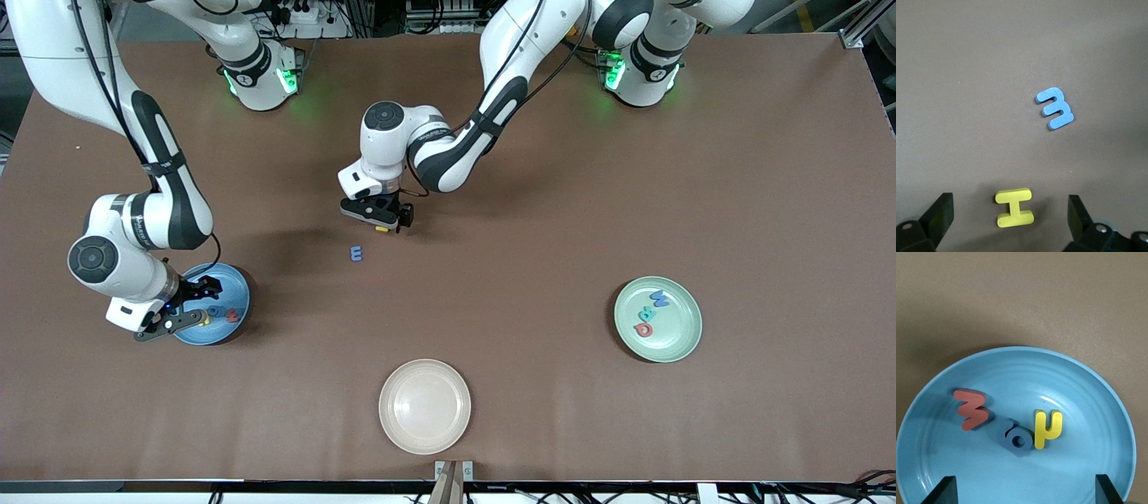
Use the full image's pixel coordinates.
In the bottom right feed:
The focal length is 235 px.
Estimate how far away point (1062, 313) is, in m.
0.195
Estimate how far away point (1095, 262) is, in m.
0.190
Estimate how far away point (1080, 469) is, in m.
0.217
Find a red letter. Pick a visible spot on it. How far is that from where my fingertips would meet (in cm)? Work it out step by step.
Where the fingertips would meet: at (1026, 478), depth ≈ 16.4 cm
Red letter: at (972, 409), depth ≈ 19.2 cm
Forward = object depth − fingertip depth = 19.2 − 16.4 = 2.8 cm
Right of the fingertips ≈ -4.7 cm
Down from the fingertips ≈ -4.6 cm
Distance = √(forward² + right² + down²) = √(2.8² + (-4.7)² + (-4.6)²) = 7.1 cm
